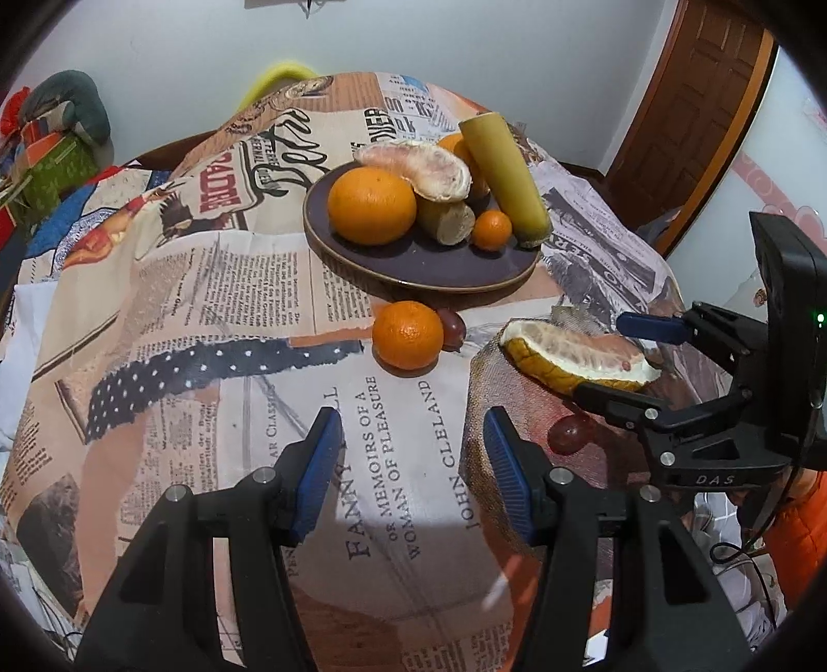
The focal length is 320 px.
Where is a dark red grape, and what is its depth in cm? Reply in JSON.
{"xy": [451, 326], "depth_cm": 17.8}
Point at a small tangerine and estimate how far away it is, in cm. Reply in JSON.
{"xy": [493, 231], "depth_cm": 22.4}
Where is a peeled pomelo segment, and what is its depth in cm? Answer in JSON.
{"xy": [418, 168], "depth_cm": 21.1}
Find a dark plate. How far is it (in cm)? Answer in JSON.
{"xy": [413, 269], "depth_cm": 21.5}
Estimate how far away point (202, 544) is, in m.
0.054
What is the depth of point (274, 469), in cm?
7.8
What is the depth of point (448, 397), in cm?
16.1
